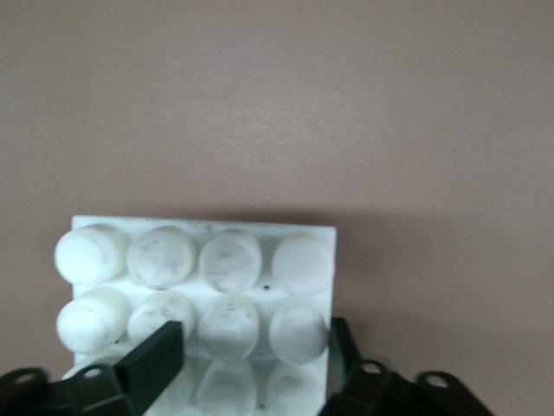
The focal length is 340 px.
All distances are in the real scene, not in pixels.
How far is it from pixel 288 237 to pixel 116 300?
7.9cm

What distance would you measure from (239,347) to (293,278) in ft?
0.12

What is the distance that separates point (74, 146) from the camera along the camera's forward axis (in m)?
0.16

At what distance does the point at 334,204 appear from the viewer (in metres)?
0.16

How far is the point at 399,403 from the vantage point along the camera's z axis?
0.334ft

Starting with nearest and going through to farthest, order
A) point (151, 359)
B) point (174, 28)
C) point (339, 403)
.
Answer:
point (339, 403)
point (151, 359)
point (174, 28)

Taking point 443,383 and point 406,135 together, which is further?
point 406,135

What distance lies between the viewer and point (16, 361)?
0.17 meters

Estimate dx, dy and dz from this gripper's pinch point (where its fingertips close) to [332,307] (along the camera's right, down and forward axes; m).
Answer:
(0.037, -0.012, 0.001)

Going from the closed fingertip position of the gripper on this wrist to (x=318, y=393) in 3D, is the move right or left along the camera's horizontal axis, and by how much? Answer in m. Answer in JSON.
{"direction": "right", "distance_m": 0.027}

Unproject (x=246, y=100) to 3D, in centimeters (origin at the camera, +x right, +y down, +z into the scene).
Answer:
(-1.5, -5.1, 15.6)

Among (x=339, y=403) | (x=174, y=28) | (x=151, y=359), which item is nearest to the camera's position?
(x=339, y=403)

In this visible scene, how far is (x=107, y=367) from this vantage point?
11.0 cm

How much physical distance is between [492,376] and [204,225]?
0.16m

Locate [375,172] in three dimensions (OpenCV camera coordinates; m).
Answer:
(0.046, -0.018, 0.159)

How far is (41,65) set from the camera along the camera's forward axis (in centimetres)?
15.6

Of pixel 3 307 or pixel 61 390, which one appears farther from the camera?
pixel 3 307

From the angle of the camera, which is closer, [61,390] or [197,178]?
[61,390]

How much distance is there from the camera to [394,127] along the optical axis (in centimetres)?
15.7

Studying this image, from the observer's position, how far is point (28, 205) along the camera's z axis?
16.2 centimetres

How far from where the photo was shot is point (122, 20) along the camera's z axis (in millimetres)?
154

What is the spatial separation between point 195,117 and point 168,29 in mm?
42

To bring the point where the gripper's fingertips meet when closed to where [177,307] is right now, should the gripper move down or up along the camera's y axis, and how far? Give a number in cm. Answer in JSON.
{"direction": "up", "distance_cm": 1.9}

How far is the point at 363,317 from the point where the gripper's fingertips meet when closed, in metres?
0.05

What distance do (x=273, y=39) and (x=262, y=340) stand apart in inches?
5.32

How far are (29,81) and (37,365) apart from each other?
141 millimetres

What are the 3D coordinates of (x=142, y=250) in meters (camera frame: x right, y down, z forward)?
(-0.055, 0.016, 0.133)
